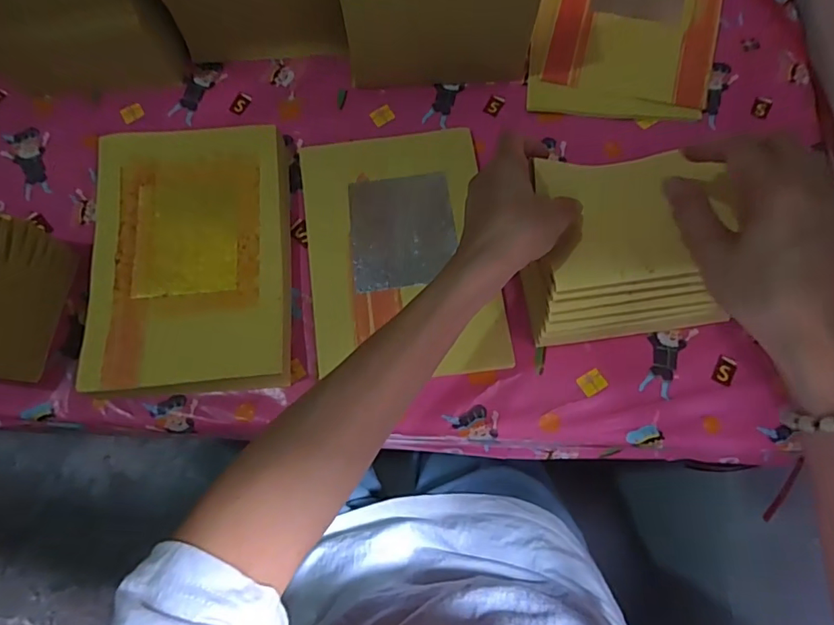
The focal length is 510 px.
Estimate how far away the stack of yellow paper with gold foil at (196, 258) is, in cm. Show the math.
Endpoints: (187, 130), (185, 390)
Actual size ~ 22.4 cm
Apparent size = sqrt((187 - 185)**2 + (390 - 130)**2) = 260 px
Distance from the camera = focal length * actual size / apparent size = 510 * 22.4 / 260 = 43.9 cm
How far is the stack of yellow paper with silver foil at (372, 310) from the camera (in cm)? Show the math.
Endpoints: (438, 131), (438, 377)
Actual size ~ 21.8 cm
Apparent size = 377 - 131 = 246 px
Distance from the camera = focal length * actual size / apparent size = 510 * 21.8 / 246 = 45.2 cm
